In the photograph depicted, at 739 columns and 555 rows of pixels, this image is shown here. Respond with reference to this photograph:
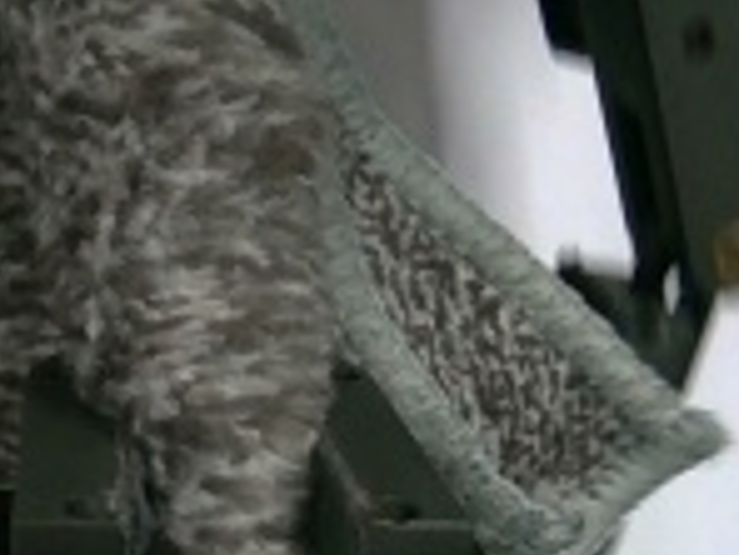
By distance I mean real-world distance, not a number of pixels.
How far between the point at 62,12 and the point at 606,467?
0.065 meters

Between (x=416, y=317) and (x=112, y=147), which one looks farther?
(x=416, y=317)

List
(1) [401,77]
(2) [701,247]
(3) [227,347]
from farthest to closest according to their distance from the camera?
(1) [401,77]
(2) [701,247]
(3) [227,347]

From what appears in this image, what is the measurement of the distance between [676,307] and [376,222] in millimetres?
32

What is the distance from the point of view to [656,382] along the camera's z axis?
110 mm

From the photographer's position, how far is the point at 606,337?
0.109 meters

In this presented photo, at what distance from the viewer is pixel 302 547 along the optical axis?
0.263 feet

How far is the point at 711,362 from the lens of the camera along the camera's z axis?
0.191m

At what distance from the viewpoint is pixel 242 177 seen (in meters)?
0.084

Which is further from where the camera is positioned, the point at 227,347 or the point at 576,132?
the point at 576,132

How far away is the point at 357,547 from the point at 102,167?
0.112ft

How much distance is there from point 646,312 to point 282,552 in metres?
0.051

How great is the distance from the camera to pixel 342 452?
0.268 feet

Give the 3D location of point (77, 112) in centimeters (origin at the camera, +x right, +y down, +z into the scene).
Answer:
(-2.3, -1.3, 8.3)

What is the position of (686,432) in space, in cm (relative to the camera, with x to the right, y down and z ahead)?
(2.9, 1.5, 11.1)

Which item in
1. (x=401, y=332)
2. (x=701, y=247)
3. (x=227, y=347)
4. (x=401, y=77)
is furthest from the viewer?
(x=401, y=77)

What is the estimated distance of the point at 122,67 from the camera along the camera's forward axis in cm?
8.3

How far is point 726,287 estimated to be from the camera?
12.8 cm

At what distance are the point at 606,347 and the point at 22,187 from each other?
5.6 cm

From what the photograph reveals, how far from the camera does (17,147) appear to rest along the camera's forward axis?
9.3 cm

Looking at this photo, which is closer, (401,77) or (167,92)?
(167,92)

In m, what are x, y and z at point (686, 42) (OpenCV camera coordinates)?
(0.031, -0.024, 0.125)
